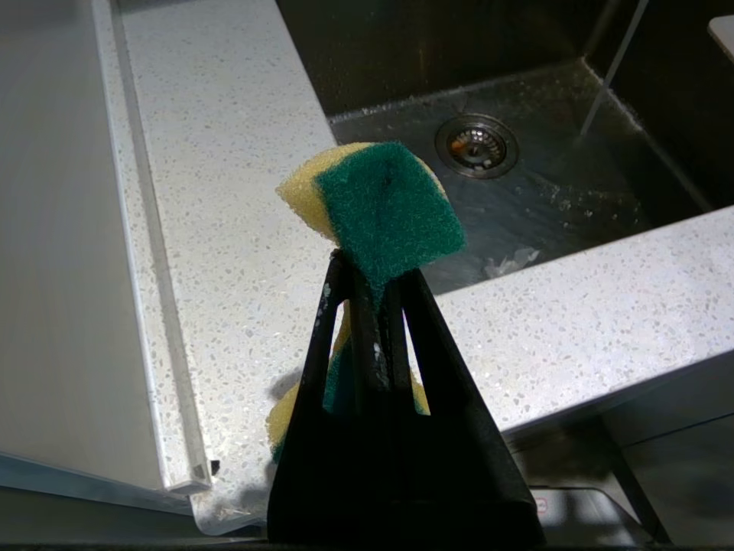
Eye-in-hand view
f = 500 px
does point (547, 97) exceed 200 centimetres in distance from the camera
No.

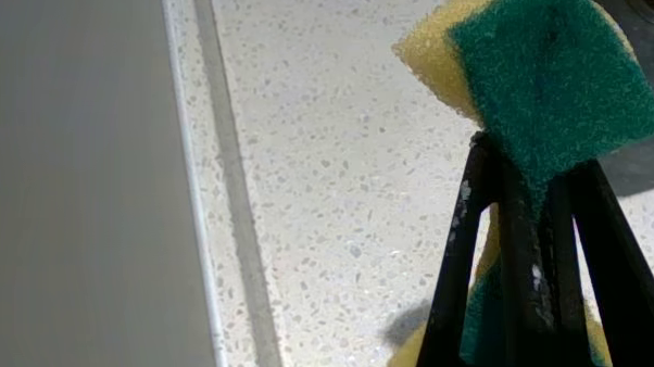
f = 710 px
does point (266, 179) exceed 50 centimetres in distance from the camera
No.

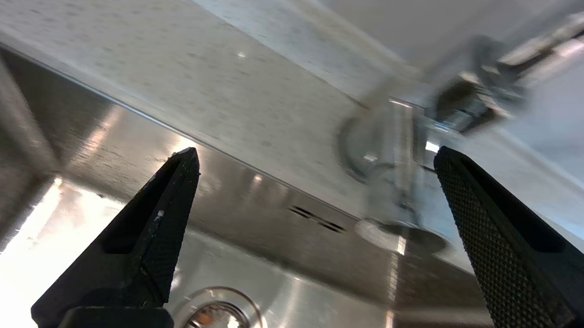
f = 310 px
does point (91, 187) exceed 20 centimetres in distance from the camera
Yes.

